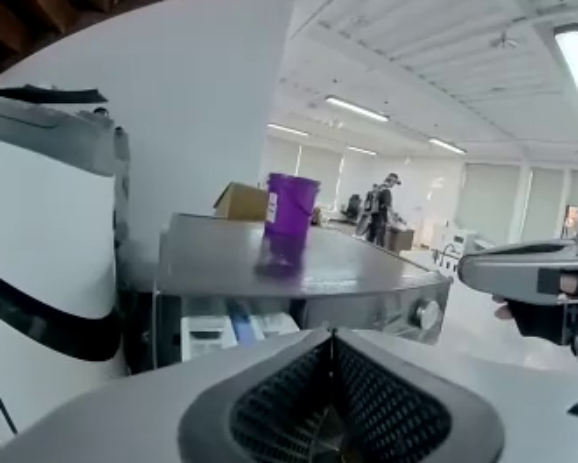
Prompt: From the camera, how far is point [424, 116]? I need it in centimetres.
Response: 377.4

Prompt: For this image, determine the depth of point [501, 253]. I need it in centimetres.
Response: 18.2

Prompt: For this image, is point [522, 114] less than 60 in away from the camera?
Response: no

